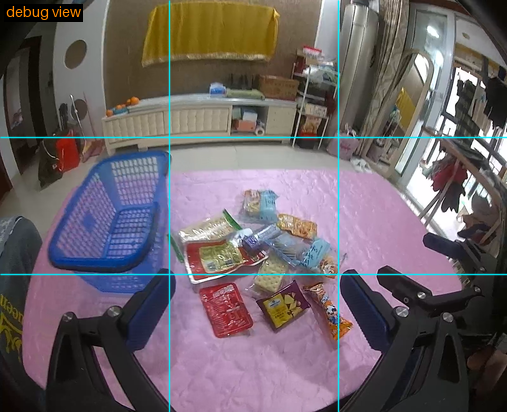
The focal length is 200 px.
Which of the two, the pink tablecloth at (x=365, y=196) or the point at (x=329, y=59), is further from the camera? I think the point at (x=329, y=59).
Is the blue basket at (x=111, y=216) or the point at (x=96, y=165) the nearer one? The point at (x=96, y=165) is in front.
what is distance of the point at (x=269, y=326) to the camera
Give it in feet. Maybe 0.8 feet.
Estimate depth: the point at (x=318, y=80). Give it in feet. 4.3 feet, roughly.
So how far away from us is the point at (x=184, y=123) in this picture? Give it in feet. It's 4.5 feet away.
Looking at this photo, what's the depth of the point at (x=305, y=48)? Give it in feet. 4.2 feet from the camera.
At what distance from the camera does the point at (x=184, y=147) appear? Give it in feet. About 4.9 feet from the camera.
